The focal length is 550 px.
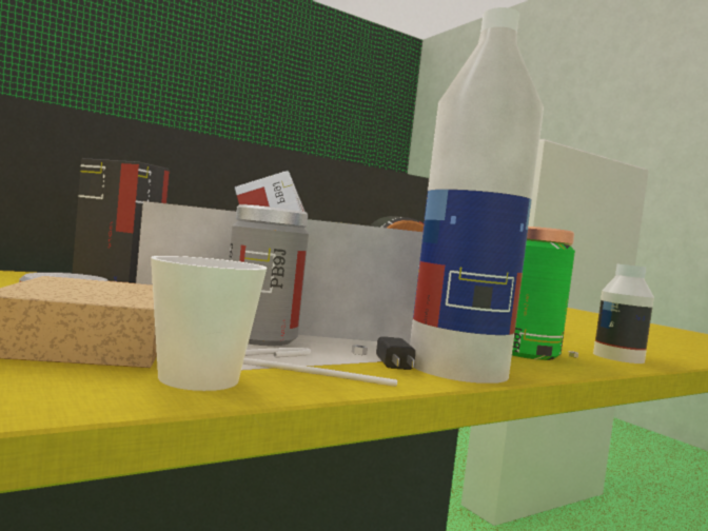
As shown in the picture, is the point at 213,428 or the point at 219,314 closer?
the point at 213,428

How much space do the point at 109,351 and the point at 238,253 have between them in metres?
0.155

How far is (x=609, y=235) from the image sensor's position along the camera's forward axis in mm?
1864

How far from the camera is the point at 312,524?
50.21 inches

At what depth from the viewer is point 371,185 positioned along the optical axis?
1269 mm

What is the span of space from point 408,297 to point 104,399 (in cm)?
34.5

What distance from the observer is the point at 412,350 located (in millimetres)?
470

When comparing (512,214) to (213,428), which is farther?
(512,214)

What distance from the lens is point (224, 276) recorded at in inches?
13.20

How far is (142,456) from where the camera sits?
0.286m

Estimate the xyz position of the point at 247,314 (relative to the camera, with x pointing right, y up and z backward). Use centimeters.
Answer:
(-7.0, -3.2, -35.6)

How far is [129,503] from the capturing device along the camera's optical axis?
1019 millimetres

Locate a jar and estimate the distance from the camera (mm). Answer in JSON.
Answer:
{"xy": [544, 294], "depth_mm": 579}

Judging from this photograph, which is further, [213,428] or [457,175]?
[457,175]

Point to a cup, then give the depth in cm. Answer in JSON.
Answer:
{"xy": [203, 319], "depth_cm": 33.7}

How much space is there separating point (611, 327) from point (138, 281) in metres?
0.524

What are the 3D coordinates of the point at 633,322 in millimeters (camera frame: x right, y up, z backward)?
(313, -64, -638)

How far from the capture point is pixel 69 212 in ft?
2.974

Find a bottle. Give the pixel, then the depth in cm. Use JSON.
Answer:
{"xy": [478, 211], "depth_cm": 44.8}

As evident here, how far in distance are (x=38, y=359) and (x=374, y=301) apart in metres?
0.322
